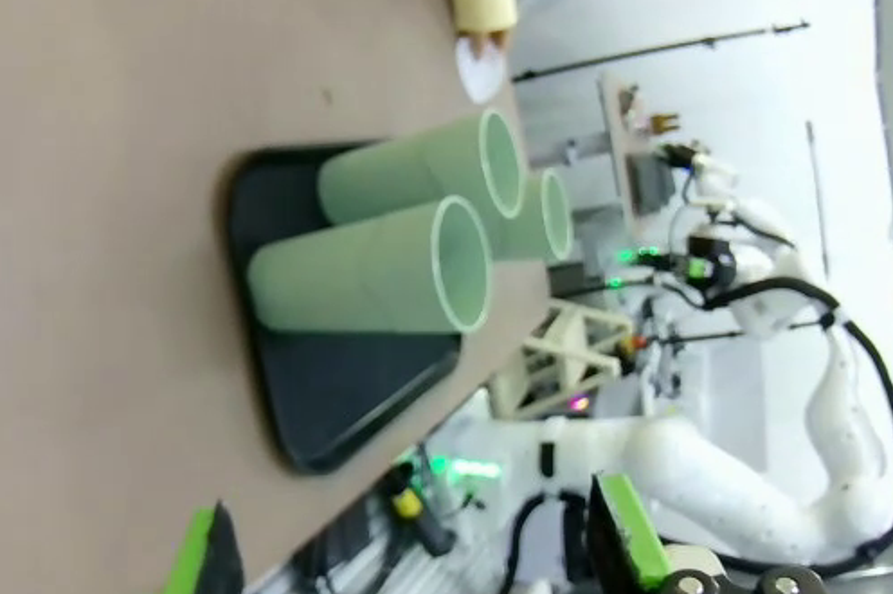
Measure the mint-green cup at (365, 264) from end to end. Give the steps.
Physical size ≈ 17.1 cm
Opposite edges: (249, 264), (488, 264)
Size in the image = 488 - 249 = 239 px
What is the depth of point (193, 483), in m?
0.411
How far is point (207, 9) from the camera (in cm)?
47.0
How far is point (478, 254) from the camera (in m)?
0.451
